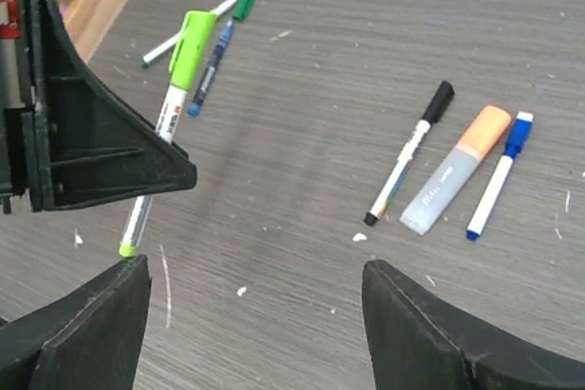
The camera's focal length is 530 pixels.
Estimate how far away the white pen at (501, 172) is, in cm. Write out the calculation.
Actual span ≈ 11.1 cm
Opposite edges: (472, 240), (528, 112)
Apparent span = √((528 - 472)² + (240 - 112)²) = 140 px
Depth = focal length × actual span / apparent span = 530 × 11.1 / 140 = 42.0 cm
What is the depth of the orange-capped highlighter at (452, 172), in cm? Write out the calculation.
Actual span ≈ 11.7 cm
Opposite edges: (410, 228), (501, 109)
Apparent span = √((501 - 410)² + (228 - 109)²) = 150 px
Depth = focal length × actual span / apparent span = 530 × 11.7 / 150 = 41.3 cm
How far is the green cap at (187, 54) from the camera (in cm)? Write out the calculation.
Actual span ≈ 3.9 cm
Opposite edges: (177, 86), (203, 11)
Apparent span = √((203 - 177)² + (86 - 11)²) = 79 px
Depth = focal length × actual span / apparent span = 530 × 3.9 / 79 = 26.2 cm
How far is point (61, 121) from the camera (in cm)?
24.2
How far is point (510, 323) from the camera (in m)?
0.362
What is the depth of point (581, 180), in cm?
38.4
